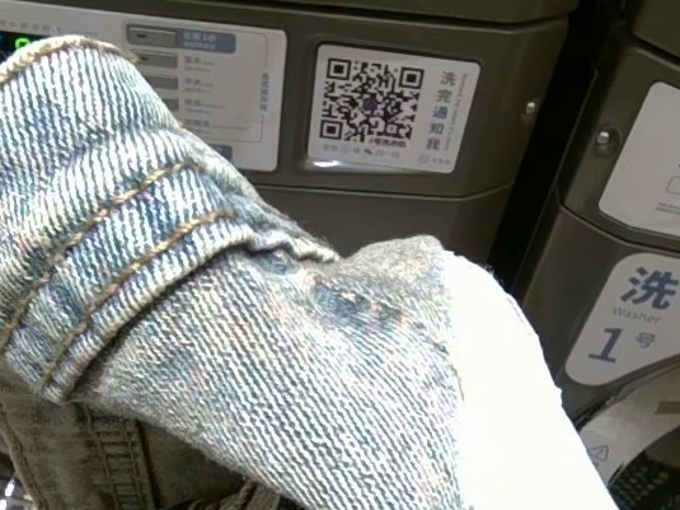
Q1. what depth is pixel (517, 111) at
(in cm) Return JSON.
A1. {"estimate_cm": 55.4}

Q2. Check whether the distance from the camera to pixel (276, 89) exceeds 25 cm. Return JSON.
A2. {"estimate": true}

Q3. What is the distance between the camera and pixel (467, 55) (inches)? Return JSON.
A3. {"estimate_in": 20.2}

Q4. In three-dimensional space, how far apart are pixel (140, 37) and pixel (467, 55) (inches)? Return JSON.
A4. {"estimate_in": 7.7}

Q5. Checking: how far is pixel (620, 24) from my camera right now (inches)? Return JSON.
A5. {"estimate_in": 20.4}

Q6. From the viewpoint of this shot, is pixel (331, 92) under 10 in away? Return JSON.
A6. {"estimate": false}

